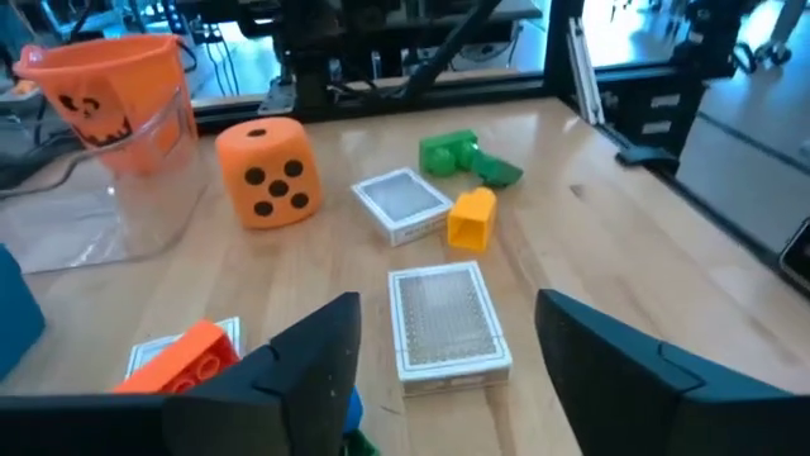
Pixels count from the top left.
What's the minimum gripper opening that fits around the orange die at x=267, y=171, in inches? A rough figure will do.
3 inches
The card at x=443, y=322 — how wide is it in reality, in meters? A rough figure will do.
0.07 meters
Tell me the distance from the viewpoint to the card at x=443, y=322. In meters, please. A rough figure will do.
0.26 meters
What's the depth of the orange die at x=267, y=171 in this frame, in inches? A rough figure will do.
14 inches
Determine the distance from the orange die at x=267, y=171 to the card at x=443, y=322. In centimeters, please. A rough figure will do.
20 centimeters
